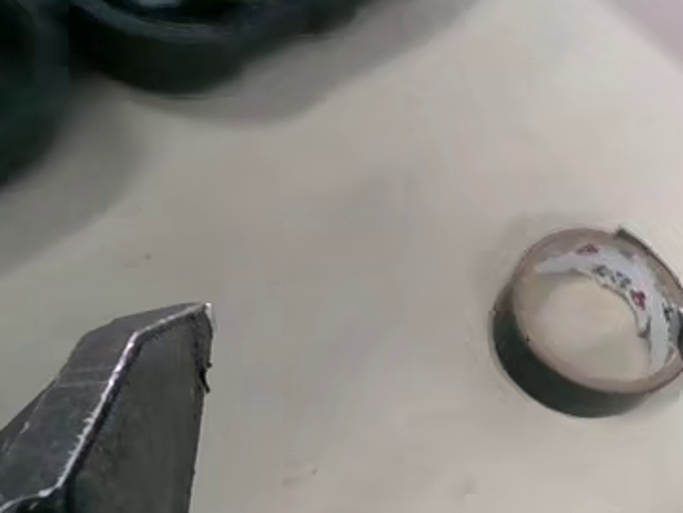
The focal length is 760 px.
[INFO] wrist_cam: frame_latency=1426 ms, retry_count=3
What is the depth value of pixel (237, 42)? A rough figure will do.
217 mm.
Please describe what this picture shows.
The picture shows a roll of tape lying on a pale surface, with a dark gripper finger at the lower left and dark rounded objects at the upper left.
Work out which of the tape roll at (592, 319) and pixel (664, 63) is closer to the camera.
The tape roll at (592, 319).
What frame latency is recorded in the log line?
The recorded frame latency is 1426 ms.
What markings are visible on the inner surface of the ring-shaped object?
Red and dark printing on white
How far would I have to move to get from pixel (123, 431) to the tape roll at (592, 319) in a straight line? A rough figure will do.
154 mm.
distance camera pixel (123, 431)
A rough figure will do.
69 mm.
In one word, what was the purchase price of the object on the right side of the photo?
Unknown
